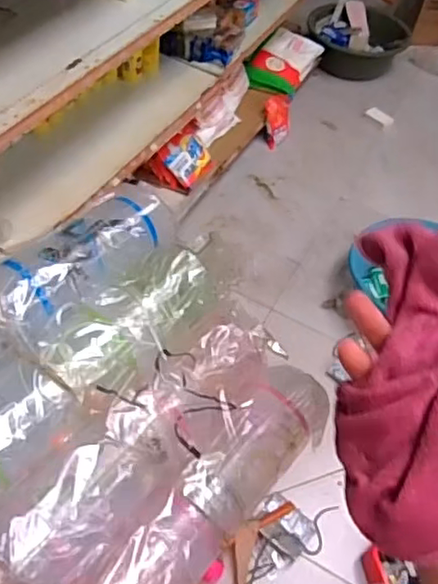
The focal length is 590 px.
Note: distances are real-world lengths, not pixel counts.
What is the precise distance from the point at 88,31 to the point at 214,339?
3.656 ft

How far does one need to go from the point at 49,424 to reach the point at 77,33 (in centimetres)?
117.4

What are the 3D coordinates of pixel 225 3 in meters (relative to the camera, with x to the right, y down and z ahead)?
(0.020, -0.867, 1.756)

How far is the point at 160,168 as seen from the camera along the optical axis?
1.798 m

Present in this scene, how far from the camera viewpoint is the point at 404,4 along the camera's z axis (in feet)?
8.283

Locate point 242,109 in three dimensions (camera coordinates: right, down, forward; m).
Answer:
(0.084, -0.647, 2.076)

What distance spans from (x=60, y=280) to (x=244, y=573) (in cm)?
106.5

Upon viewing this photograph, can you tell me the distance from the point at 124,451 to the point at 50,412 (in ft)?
0.163

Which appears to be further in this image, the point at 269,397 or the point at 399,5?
the point at 399,5

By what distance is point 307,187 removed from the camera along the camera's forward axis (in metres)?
2.057

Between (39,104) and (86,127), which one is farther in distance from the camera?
(86,127)

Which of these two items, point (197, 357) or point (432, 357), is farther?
point (197, 357)

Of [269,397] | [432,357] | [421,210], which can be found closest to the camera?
[432,357]

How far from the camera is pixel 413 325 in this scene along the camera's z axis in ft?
1.065

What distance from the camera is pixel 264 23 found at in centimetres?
201.1

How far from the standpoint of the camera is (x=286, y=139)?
214.5 cm

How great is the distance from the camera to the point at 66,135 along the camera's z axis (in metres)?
1.483

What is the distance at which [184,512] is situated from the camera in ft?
1.222

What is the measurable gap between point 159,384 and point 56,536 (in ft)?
0.367

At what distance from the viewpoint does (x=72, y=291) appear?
1.323 feet

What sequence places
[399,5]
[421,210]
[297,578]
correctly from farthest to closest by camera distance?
[399,5] > [421,210] > [297,578]

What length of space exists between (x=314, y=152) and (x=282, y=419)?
1.841 m

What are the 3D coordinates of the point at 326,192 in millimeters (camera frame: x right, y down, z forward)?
(372, -346, 2055)
